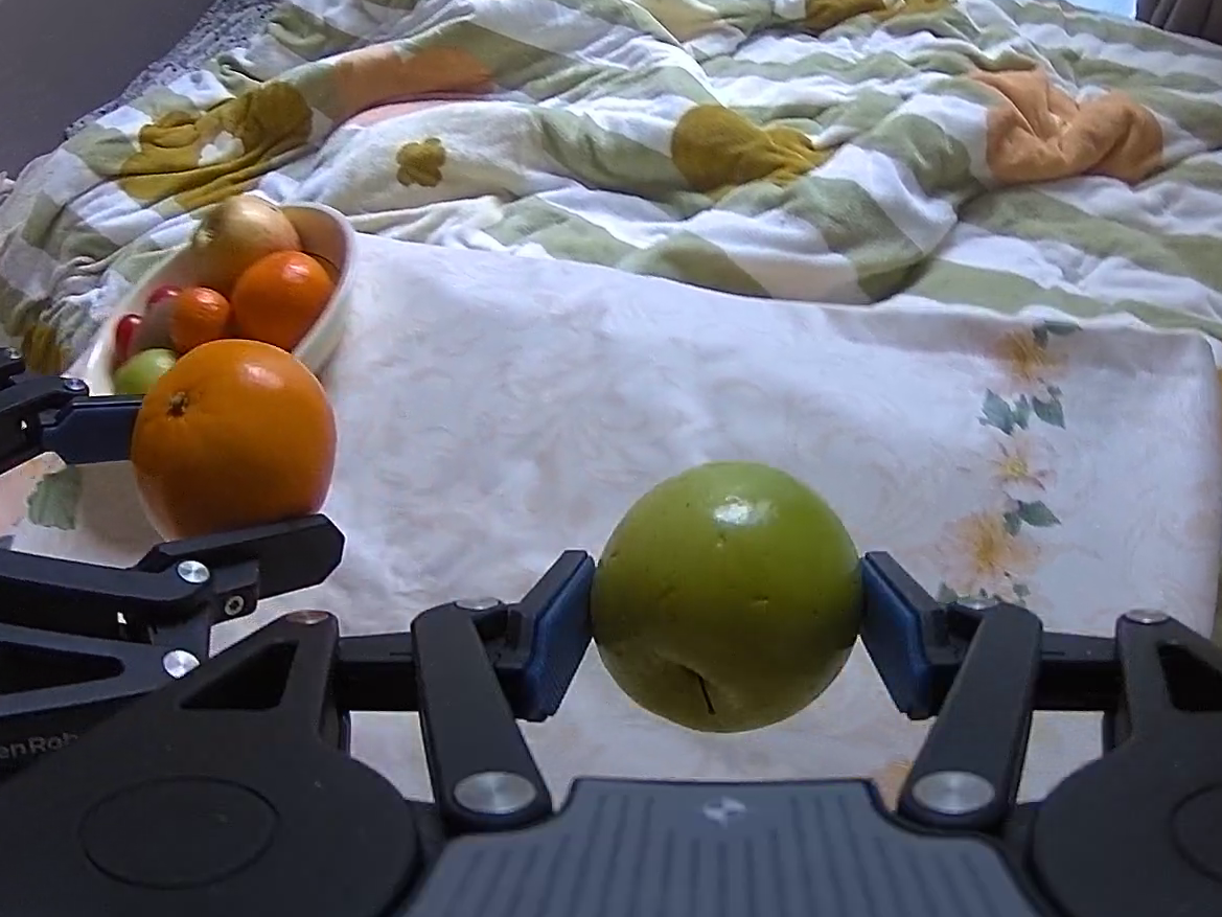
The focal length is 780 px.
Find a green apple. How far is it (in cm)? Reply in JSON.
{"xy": [728, 610], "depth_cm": 11.5}
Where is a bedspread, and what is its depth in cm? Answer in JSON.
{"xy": [711, 409], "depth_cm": 32.7}
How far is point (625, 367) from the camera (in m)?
0.347
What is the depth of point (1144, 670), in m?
0.073
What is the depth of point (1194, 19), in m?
0.992
